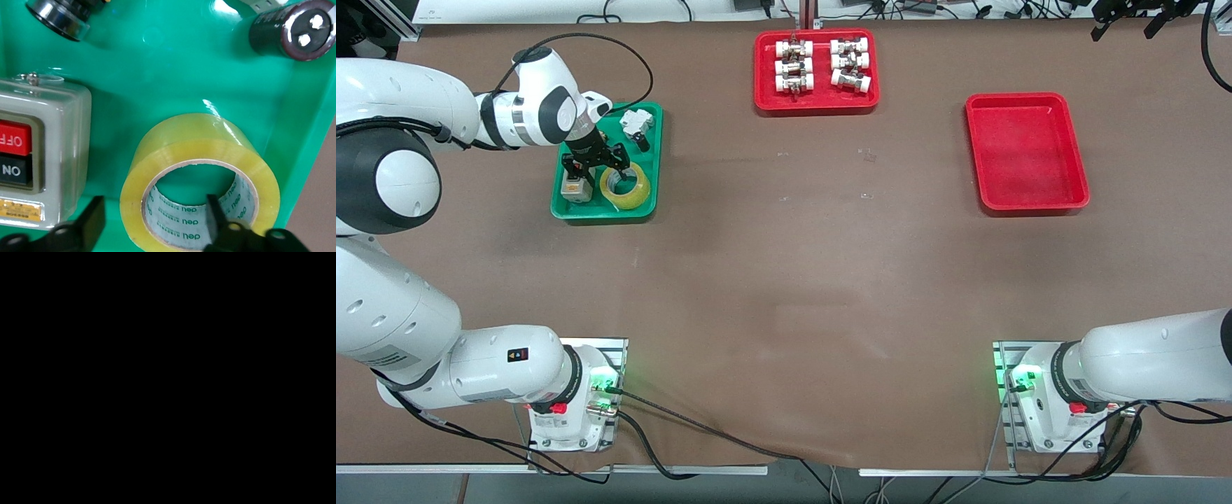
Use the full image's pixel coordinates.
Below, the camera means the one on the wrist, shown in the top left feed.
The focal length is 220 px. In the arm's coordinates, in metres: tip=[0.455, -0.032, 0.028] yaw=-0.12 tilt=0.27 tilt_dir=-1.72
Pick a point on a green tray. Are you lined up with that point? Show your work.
Green tray: pixel (157, 67)
Going straight down, the gripper lands at: (158, 175)
Gap right in the picture ≈ 0.003 m
Gap up in the picture ≈ 0.095 m
Picture right, in the arm's axes = (cos(yaw), sin(yaw)) = (cos(-0.12), sin(-0.12)) = (0.993, -0.120)
Picture up, in the arm's axes = (-sin(yaw), cos(yaw)) = (0.120, 0.993)
Move = gap right × picture right + gap up × picture up = 0.003 × (0.993, -0.120) + 0.095 × (0.120, 0.993) = (0.014, 0.094) m
Goal = tip + move = (0.455, -0.032) + (0.014, 0.094) = (0.469, 0.062) m
Length of the move = √(0.014² + 0.094²) = 0.095 m
Lined up (within 0.02 m)? 0.095 ≥ 0.02, so no
